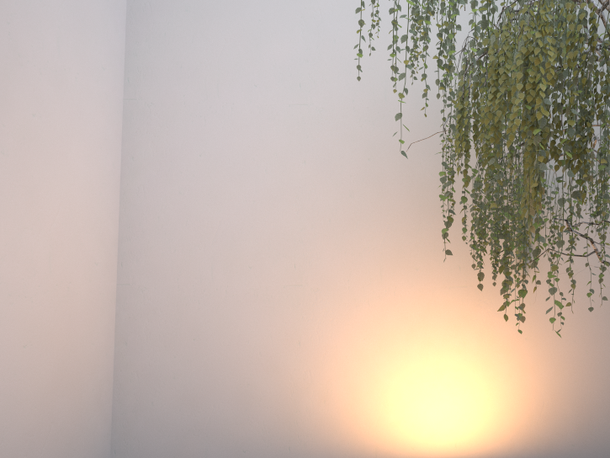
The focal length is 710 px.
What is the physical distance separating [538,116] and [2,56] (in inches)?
80.5

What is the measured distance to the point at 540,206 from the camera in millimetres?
2007

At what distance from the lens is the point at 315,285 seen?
359cm

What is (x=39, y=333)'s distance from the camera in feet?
10.6

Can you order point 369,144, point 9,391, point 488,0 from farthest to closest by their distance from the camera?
point 369,144, point 9,391, point 488,0

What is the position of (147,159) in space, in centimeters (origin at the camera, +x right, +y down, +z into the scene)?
(-70, -32, 384)

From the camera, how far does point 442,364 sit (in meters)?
3.41

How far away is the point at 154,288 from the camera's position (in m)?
3.76

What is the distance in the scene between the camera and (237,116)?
149 inches

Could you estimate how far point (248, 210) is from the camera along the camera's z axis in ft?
12.2

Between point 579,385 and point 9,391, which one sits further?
point 579,385

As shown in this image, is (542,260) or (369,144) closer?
(542,260)

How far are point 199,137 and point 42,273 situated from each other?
957mm

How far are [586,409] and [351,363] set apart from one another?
46.6 inches

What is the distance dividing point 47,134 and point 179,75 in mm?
761

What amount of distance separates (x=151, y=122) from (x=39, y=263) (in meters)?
0.93

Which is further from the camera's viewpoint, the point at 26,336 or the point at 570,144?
the point at 26,336

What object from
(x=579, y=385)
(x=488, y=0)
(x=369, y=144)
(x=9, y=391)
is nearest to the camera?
(x=488, y=0)

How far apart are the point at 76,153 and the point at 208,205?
0.57 metres

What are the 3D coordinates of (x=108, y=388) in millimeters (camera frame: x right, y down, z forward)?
(-854, 751, 3719)

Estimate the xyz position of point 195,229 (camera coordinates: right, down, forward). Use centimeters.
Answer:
(-49, 1, 375)

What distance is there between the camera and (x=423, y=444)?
11.1 feet

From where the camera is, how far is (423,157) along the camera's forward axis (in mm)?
3548
